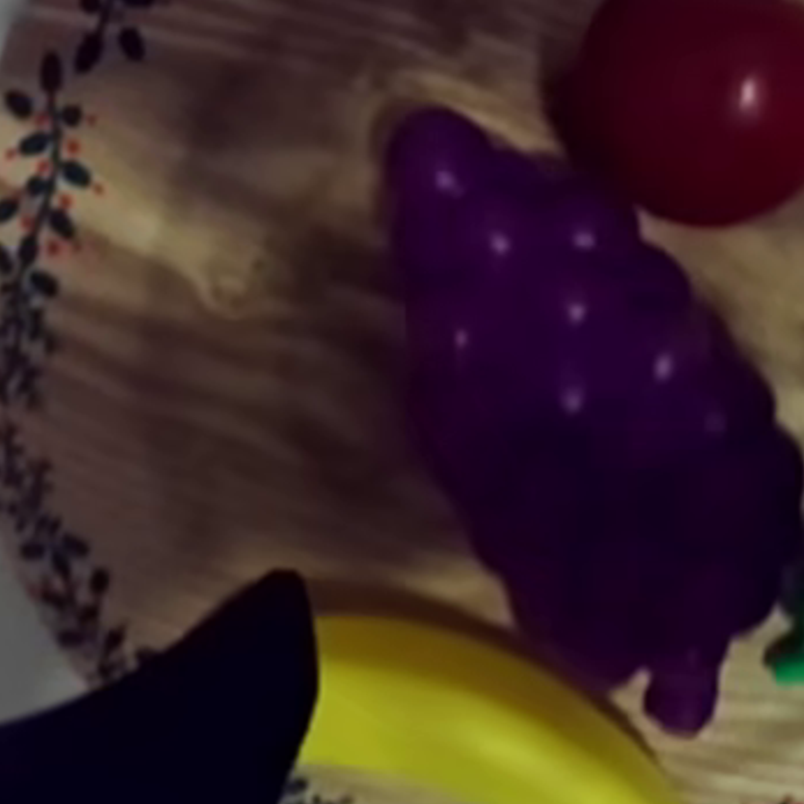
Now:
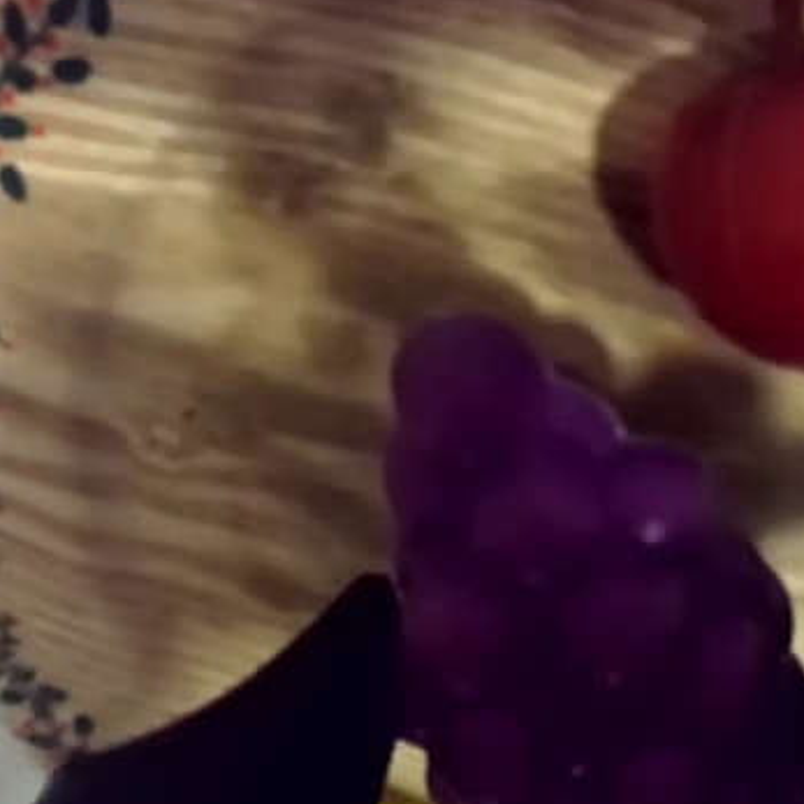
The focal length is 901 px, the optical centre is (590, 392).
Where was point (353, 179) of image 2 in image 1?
[432, 66]
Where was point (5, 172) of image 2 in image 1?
[126, 34]
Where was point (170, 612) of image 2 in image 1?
[208, 462]
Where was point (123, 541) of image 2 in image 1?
[175, 384]
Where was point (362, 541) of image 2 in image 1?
[400, 390]
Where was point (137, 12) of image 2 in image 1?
out of view
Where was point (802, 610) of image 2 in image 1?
hidden
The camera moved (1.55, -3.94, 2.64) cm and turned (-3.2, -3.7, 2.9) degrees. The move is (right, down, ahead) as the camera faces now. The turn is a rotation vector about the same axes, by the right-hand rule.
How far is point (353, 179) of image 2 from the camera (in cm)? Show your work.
Same point in image 1: (432, 66)
Lens distortion: too large to triangulate
Depth ~ 14.7 cm
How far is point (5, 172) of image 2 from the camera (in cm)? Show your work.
Same point in image 1: (126, 34)
Lens distortion: too large to triangulate
Depth ~ 13.5 cm
